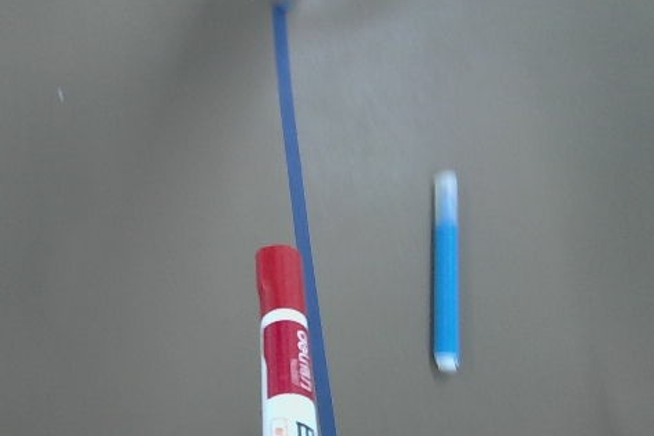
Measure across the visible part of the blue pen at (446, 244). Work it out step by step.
Actual size ≈ 14.3 cm
Edges: (446, 170), (446, 371)
Size in pixels = 371 − 170 = 201 px
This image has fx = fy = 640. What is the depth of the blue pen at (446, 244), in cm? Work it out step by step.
Depth = focal length × actual size / size in pixels = 640 × 14.3 / 201 = 45.5 cm
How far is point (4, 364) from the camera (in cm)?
41.3
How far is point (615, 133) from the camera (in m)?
0.479
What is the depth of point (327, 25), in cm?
47.1
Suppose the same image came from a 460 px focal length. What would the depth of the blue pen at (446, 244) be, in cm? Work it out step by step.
Depth = focal length × actual size / size in pixels = 460 × 14.3 / 201 = 32.7 cm
